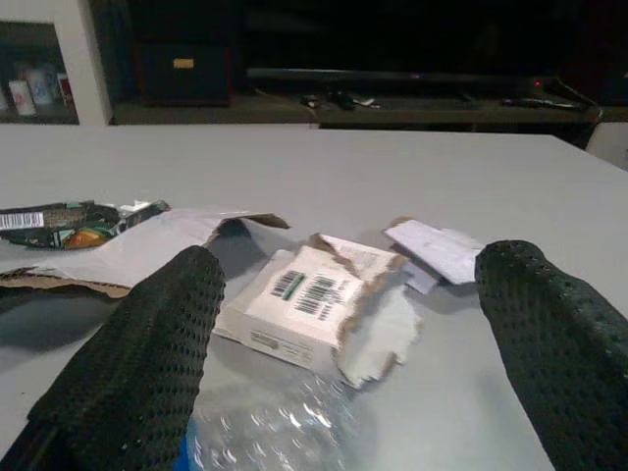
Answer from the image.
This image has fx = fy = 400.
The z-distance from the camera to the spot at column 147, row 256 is 10.7 inches.
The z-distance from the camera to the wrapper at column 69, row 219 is 12.1 inches.
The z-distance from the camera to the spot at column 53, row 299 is 10.4 inches.
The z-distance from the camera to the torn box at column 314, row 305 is 8.7 inches.
